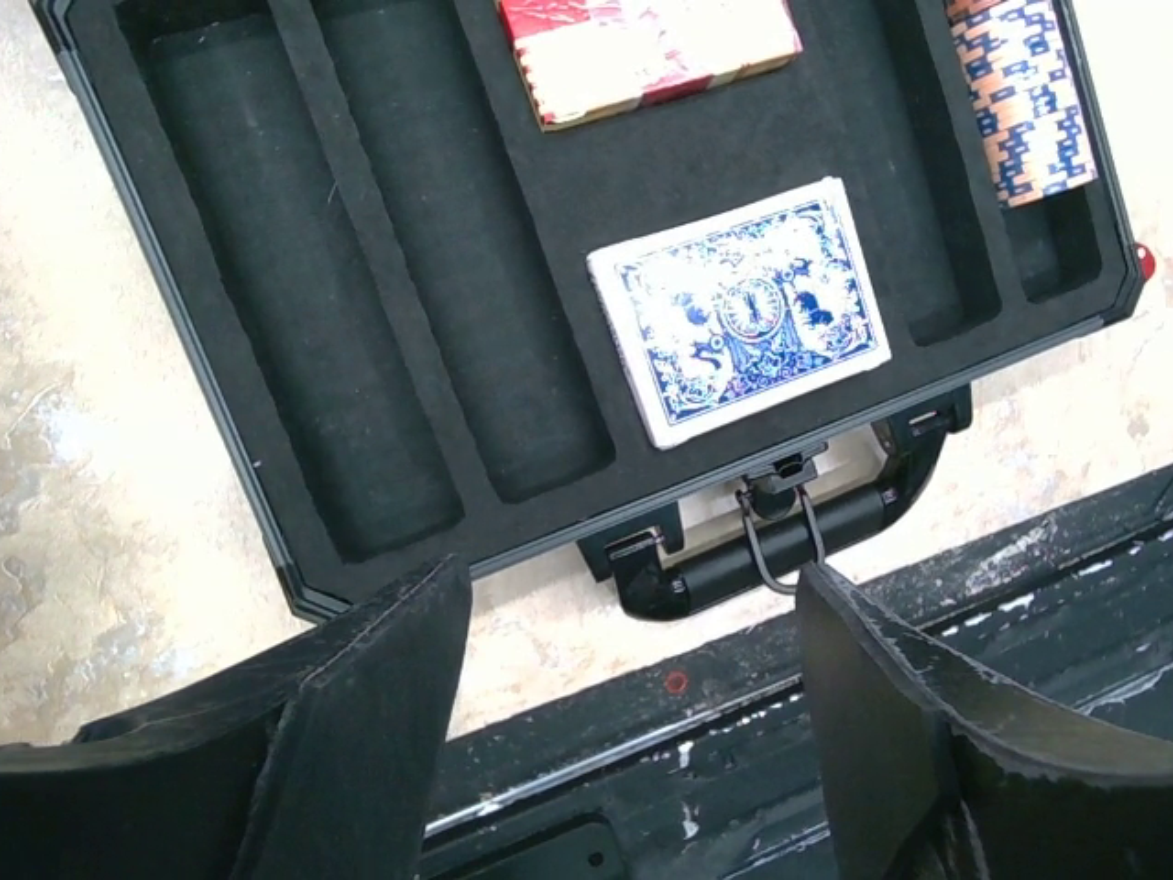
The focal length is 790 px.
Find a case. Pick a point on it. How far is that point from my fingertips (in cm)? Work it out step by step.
Where the fingertips would meet: pixel (633, 575), depth ≈ 14.8 cm
Case: pixel (372, 220), depth ≈ 23.9 cm
Forward = object depth − fingertip depth = 23.9 − 14.8 = 9.1 cm
Right of the fingertips ≈ -8.4 cm
Down from the fingertips ≈ -9.2 cm
Straight-line distance = √(forward² + right² + down²) = √(9.1² + (-8.4)² + (-9.2)²) = 15.4 cm
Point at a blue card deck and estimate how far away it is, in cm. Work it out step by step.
Position in the image: (739, 303)
Edge pixels: (620, 353), (868, 275)
Span in the image = √((868 − 620)² + (353 − 275)²) = 260 px
Real span ≈ 9.1 cm
Distance = focal length × real span ÷ span in the image = 790 × 9.1 ÷ 260 = 27.6 cm
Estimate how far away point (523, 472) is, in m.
0.273
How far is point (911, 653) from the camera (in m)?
0.096
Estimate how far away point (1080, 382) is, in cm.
37.2
